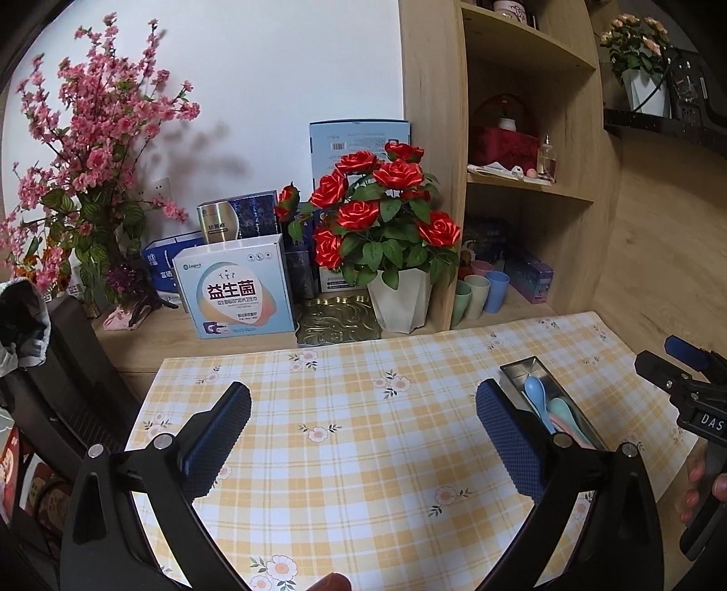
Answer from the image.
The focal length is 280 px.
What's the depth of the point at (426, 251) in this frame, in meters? 0.501 meters.
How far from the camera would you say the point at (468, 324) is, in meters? 0.693 meters.
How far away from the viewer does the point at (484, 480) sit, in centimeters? 31.7 centimeters.
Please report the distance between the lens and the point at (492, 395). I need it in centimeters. 9.7 centimeters.
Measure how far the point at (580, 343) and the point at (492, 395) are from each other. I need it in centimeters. 69.2 centimeters.
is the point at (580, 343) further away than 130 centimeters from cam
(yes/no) No.
